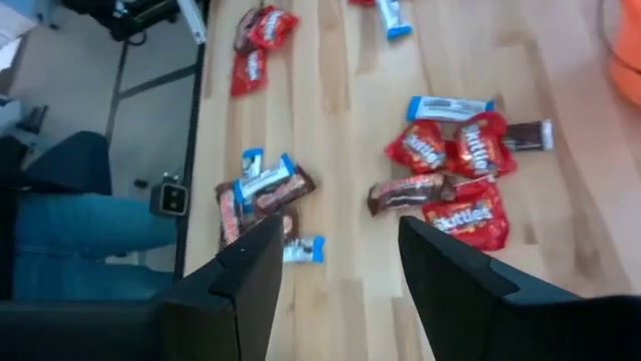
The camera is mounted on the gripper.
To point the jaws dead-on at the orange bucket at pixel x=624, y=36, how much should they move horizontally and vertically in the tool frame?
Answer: 21.6 cm to the right, then 7.0 cm up
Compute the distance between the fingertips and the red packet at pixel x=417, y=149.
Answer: 27.1 cm
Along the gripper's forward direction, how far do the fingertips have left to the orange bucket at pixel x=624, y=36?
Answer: 16.7 cm
